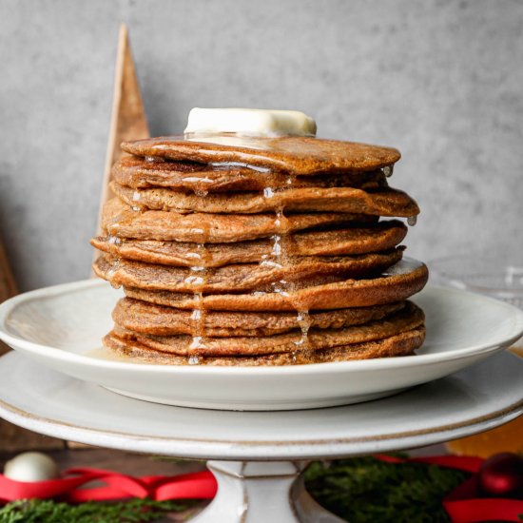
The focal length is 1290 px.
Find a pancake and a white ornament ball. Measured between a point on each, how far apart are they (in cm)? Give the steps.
Pancake: pixel (292, 358), depth ~ 49.4 cm
White ornament ball: pixel (30, 467), depth ~ 65.4 cm
Offset across the image ~ 14.5 cm
Depth offset = 65.4 - 49.4 = 16.0 cm
Total distance = sqrt(offset across the image**2 + depth offset**2) = sqrt(14.5**2 + 16.0**2) = 21.6 cm
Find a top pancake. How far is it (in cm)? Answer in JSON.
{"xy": [268, 153], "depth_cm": 48.9}
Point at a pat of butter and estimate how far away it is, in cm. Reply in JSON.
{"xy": [250, 122], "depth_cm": 52.4}
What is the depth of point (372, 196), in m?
0.510
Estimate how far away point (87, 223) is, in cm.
82.1
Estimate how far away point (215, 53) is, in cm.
80.5
